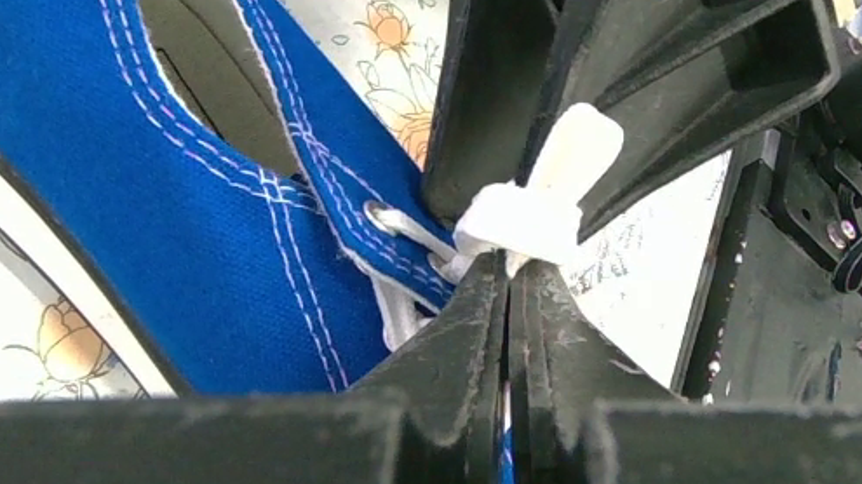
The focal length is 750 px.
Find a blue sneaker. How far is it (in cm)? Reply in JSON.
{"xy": [154, 133], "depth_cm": 13.5}
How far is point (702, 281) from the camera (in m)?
0.299
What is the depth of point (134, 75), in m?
0.136
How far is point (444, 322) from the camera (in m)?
0.103
